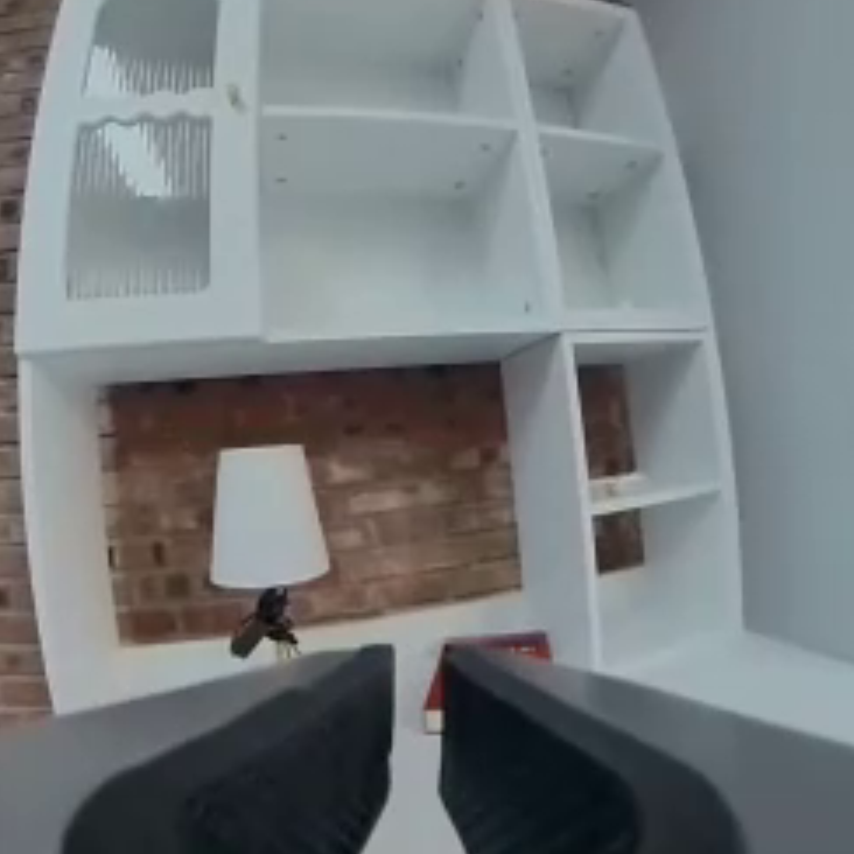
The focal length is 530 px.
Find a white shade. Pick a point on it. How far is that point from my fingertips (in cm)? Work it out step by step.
Where the fingertips would meet: pixel (385, 638), depth ~ 10.7 cm
White shade: pixel (264, 502), depth ~ 64.9 cm
Forward = object depth - fingertip depth = 64.9 - 10.7 = 54.2 cm
Right of the fingertips ~ -18.9 cm
Down from the fingertips ~ 9.0 cm
Straight-line distance = sqrt(forward**2 + right**2 + down**2) = sqrt(54.2**2 + (-18.9)**2 + 9.0**2) = 58.1 cm
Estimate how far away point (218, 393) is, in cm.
90.0
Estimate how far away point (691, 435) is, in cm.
84.6
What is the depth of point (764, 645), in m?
0.70
